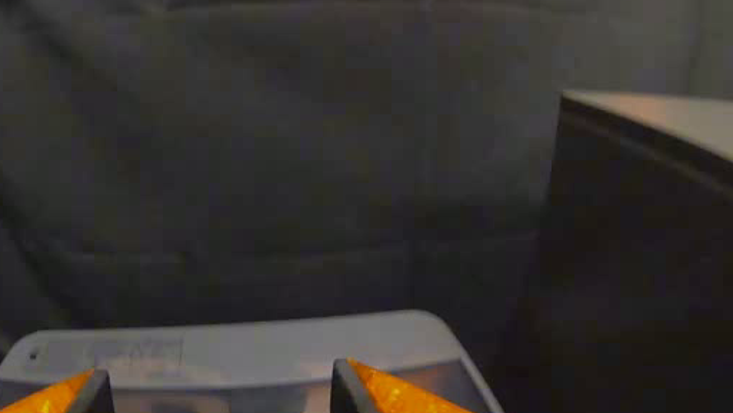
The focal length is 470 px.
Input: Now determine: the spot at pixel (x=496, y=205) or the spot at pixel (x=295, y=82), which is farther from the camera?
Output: The spot at pixel (x=496, y=205), I'd say.
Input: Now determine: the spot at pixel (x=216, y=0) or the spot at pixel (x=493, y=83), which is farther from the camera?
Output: The spot at pixel (x=493, y=83), I'd say.
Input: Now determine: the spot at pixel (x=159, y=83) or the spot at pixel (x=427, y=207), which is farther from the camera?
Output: The spot at pixel (x=427, y=207), I'd say.
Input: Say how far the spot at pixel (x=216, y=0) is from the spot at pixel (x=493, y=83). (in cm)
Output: roughly 36.6 cm
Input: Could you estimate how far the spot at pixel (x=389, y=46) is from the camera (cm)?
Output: The spot at pixel (x=389, y=46) sits about 53.7 cm away.
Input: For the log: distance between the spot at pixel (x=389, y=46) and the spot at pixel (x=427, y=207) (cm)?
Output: That's roughly 25.1 cm.
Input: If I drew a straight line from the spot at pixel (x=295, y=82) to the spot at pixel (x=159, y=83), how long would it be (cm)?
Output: My estimate is 16.3 cm.
